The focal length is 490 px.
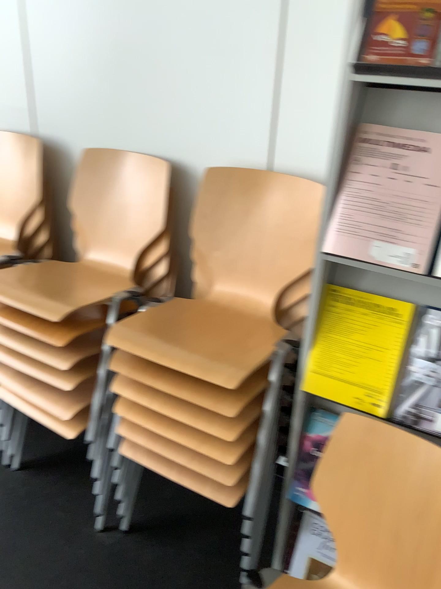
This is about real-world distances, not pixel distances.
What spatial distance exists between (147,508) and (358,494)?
977mm

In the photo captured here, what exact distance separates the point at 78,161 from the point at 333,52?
1.16 meters

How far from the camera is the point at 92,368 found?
60.7 inches

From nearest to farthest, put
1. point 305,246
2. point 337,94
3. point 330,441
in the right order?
1. point 337,94
2. point 330,441
3. point 305,246

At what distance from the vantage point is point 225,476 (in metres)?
1.32

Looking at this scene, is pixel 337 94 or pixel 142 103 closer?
pixel 337 94

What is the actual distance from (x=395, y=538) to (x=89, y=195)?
145 cm

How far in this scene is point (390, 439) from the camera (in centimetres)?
107

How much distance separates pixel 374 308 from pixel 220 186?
64cm

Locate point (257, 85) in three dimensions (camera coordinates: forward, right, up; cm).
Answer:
(146, 11, 61)

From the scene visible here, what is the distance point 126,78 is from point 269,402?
3.86 feet

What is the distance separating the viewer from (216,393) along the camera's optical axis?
1.21 metres

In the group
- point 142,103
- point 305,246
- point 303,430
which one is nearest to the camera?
point 303,430

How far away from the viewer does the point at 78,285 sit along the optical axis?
162 cm

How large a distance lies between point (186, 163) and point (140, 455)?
3.13ft

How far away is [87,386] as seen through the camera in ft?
5.09

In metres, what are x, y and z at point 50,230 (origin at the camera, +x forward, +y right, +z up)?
(2.02, -0.70, 0.24)

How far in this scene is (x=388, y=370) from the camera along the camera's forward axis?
1.15 m

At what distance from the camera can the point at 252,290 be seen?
155 centimetres

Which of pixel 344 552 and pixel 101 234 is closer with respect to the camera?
pixel 344 552

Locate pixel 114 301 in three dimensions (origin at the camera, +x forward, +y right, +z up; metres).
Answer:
(1.57, -0.34, -0.04)

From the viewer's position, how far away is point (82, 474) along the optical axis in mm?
1973
